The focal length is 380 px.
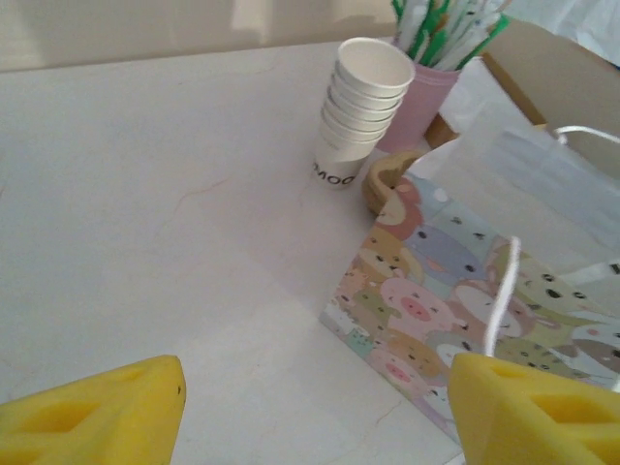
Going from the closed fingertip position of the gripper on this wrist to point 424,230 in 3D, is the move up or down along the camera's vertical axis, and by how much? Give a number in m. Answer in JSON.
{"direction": "up", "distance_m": 0.036}

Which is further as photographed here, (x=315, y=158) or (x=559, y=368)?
(x=315, y=158)

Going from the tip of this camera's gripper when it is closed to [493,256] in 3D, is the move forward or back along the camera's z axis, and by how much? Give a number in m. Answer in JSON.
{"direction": "forward", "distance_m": 0.129}

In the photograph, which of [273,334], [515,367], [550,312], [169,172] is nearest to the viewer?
[515,367]

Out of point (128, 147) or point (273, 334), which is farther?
point (128, 147)

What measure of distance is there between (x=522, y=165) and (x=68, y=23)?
0.621 m

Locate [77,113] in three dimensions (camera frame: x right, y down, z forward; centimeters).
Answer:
(-33.3, -16.8, 53.8)

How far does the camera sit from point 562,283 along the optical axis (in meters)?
0.204

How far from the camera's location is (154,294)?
1.393 feet

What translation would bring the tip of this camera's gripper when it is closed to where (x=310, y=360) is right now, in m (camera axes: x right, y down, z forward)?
(-0.002, 0.107, 0.326)

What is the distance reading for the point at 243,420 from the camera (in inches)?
14.78

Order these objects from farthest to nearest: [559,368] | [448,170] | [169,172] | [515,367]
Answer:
[169,172] > [448,170] > [559,368] > [515,367]

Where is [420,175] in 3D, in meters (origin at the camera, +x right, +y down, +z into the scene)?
(0.066, -0.033, 0.226)

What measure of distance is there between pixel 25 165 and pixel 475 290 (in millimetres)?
537

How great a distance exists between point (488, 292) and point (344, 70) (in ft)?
0.907

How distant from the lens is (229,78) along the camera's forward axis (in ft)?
2.103

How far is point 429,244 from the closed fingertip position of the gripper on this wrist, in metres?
0.176

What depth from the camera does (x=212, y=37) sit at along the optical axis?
2.159ft

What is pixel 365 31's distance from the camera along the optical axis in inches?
31.64

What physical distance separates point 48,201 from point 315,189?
1.110 feet

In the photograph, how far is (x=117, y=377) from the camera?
7.9 centimetres

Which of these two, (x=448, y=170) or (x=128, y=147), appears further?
(x=128, y=147)

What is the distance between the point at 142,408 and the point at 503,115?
29.5 cm

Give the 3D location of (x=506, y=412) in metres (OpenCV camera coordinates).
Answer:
(0.035, 0.032, 0.067)

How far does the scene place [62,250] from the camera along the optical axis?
43.0 cm

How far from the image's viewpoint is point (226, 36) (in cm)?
67.0

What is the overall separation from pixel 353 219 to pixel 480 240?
31.6 cm
